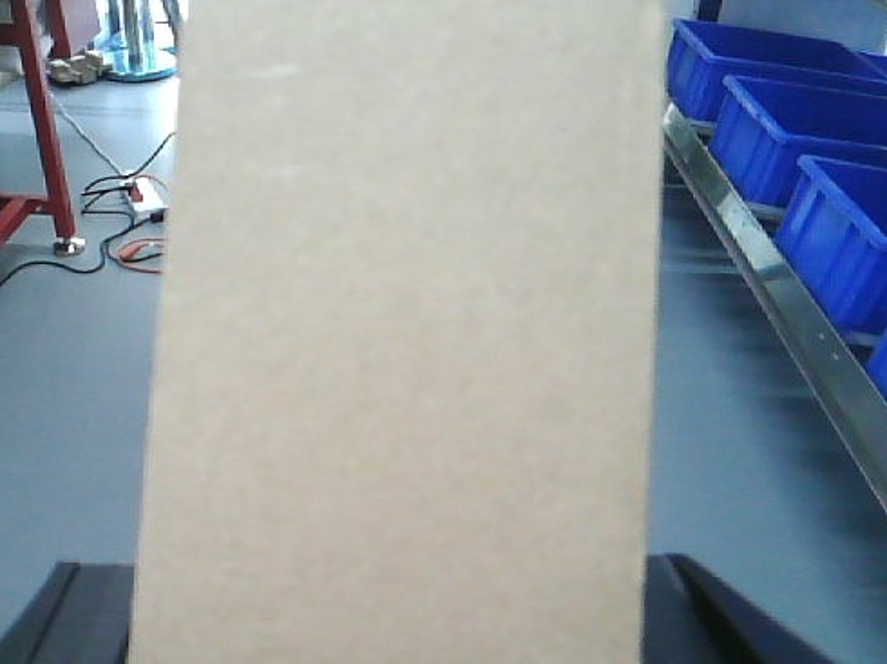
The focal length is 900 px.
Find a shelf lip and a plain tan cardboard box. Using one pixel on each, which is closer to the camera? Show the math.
Shelf lip: at (795, 315), depth ≈ 157.3 cm
Plain tan cardboard box: at (397, 406), depth ≈ 7.9 cm
Comparison: 7.9 < 157.3
Closer to the camera: plain tan cardboard box
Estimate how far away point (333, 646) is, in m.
0.078
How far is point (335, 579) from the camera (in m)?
0.078
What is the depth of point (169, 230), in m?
0.082
